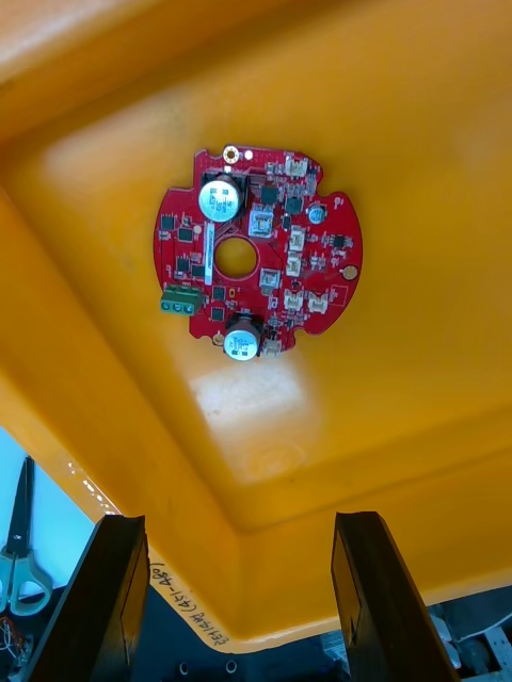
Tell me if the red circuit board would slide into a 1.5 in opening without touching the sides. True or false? false
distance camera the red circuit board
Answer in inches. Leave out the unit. 7.1
